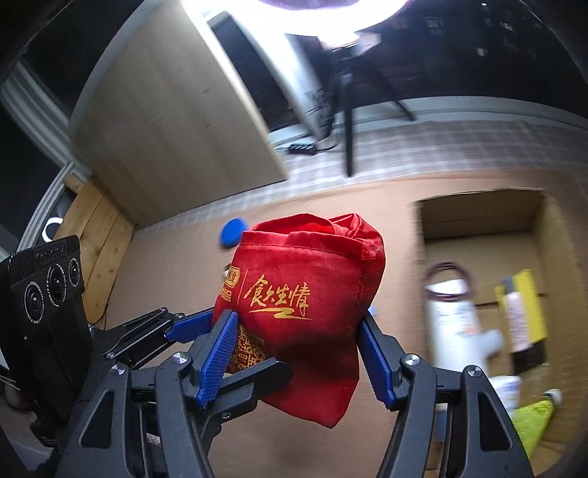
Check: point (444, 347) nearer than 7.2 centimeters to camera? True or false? false
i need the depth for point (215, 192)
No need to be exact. approx. 45 centimeters
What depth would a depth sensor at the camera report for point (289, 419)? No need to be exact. approx. 20 centimeters
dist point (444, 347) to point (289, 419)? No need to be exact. approx. 17 centimeters
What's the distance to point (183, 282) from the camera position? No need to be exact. approx. 38 centimeters
